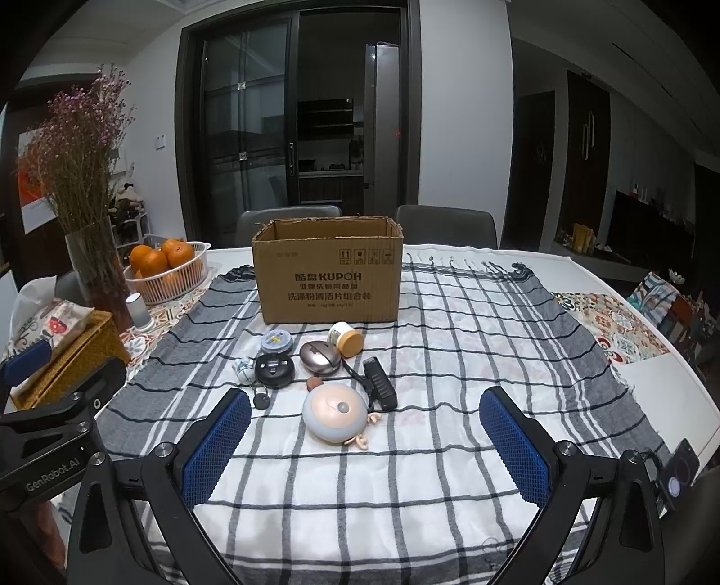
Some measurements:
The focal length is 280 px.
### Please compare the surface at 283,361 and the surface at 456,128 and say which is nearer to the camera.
The surface at 283,361, by the look of it.

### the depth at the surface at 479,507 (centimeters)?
20.3 cm.

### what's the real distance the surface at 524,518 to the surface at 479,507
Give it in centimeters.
I'd say 5.4 cm.

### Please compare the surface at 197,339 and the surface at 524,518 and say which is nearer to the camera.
That's the surface at 524,518.

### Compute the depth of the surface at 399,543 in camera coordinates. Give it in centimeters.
Approximately 18.1 cm.

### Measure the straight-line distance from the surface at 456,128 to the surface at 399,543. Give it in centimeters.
Around 175.8 cm, point to point.

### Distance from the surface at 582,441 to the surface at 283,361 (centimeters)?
Best guess: 41.6 cm.

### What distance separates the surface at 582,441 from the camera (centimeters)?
Approximately 24.5 cm.

